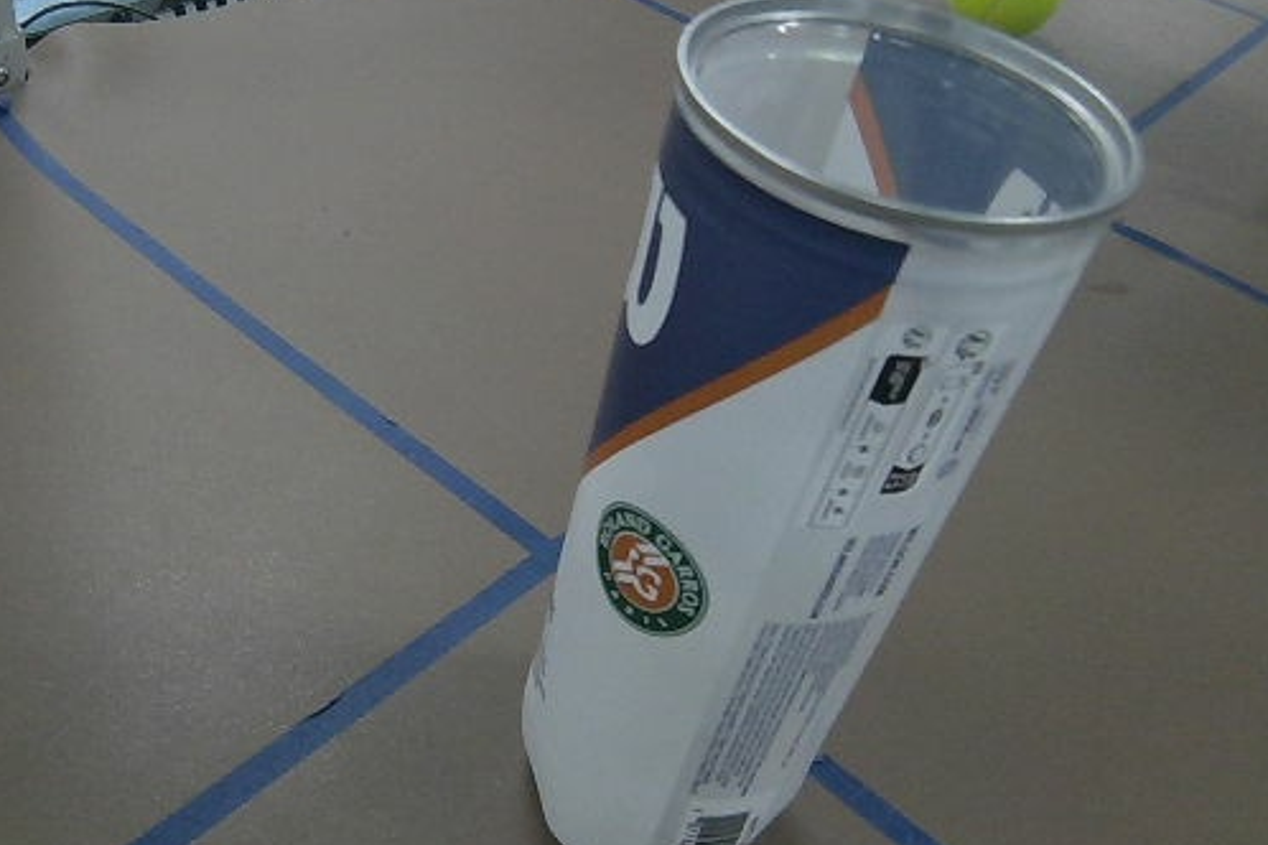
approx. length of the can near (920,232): 201 millimeters
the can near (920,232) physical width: 68 millimeters
